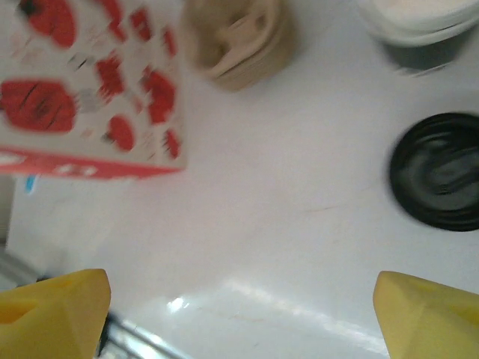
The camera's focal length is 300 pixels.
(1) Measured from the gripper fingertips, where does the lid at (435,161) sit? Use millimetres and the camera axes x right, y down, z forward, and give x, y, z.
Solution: (158, -49, 142)
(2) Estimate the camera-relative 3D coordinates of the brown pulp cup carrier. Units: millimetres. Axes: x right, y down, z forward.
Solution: (18, -119, 254)
